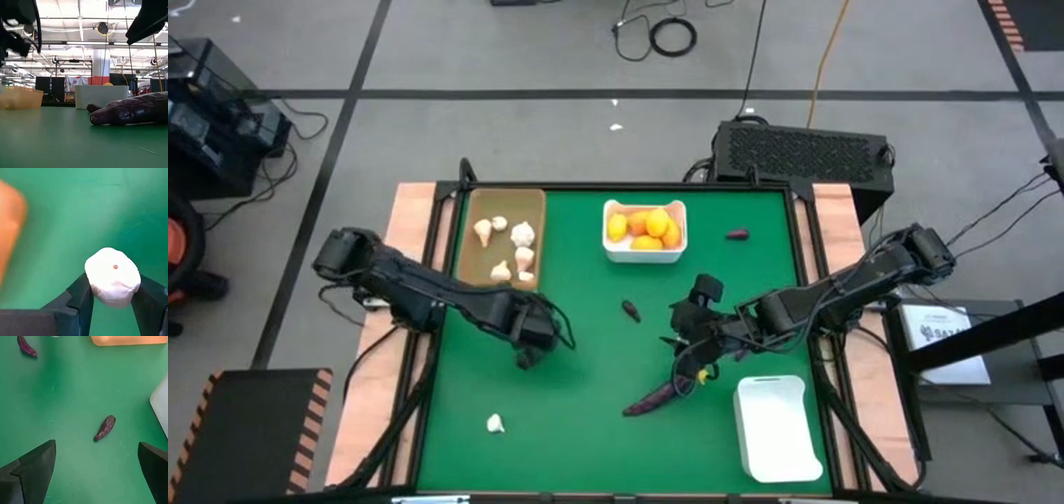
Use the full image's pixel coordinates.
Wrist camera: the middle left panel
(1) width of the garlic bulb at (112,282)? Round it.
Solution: 0.03 m
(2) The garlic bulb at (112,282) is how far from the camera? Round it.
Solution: 0.08 m
